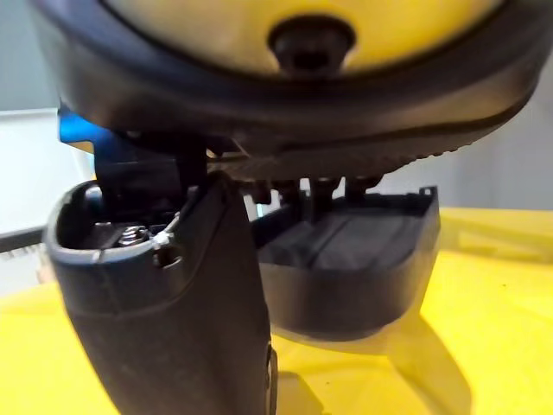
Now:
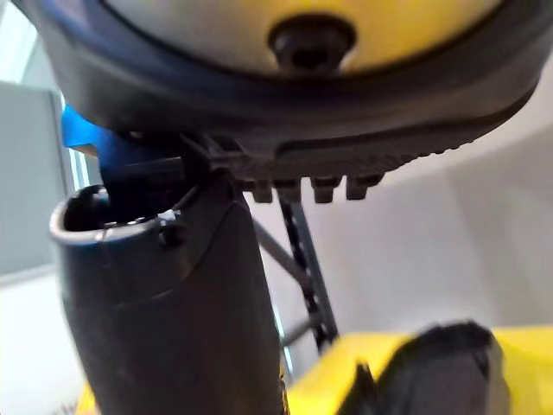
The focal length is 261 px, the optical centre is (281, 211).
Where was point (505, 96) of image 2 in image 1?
on the gripper
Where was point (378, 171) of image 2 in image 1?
on the gripper
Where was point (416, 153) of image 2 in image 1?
on the gripper
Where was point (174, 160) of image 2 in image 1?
on the gripper
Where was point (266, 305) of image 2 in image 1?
on the gripper
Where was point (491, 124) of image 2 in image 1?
on the gripper
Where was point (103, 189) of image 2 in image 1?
on the gripper
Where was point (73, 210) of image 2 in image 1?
on the gripper
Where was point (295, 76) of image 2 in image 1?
on the gripper
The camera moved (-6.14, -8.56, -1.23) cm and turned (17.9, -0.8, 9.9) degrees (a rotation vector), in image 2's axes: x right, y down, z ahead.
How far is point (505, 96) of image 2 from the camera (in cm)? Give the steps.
Match in image 1: it moves with the camera, so can't triangulate
Estimated depth ~ 5.5 cm
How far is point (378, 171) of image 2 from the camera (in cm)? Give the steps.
Match in image 1: it moves with the camera, so can't triangulate
Estimated depth ~ 8.3 cm
